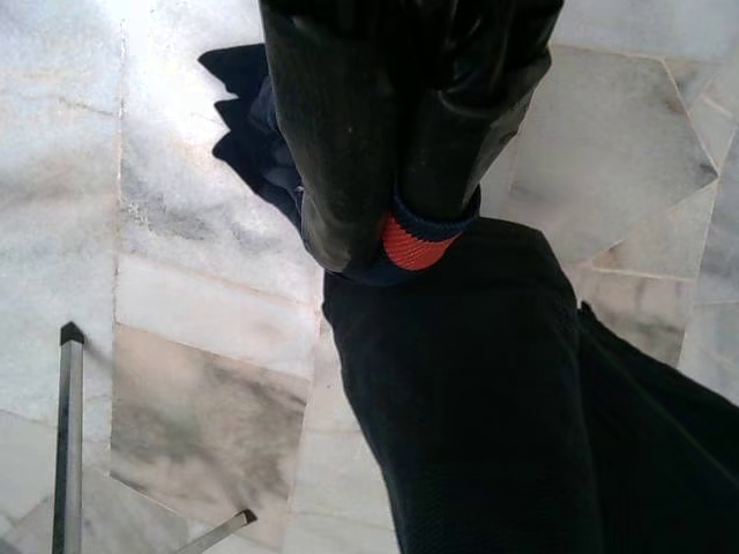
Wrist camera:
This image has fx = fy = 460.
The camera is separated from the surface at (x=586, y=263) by 0.673 metres.
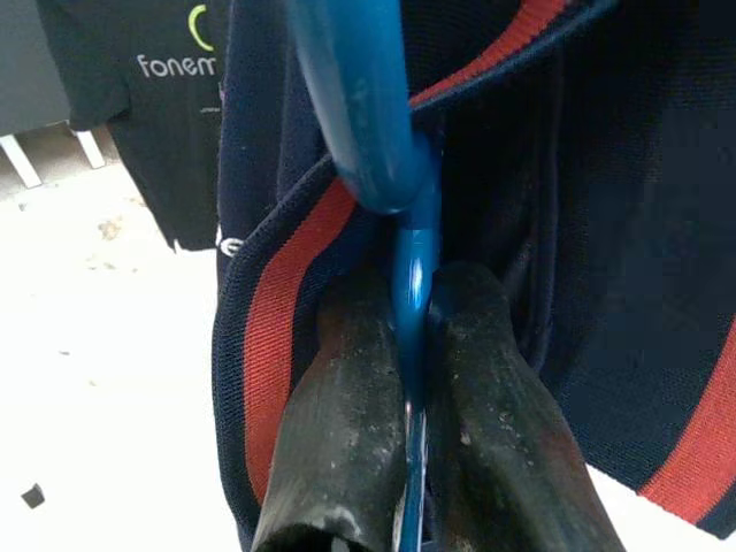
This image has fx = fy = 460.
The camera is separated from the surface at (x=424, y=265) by 0.087 metres.
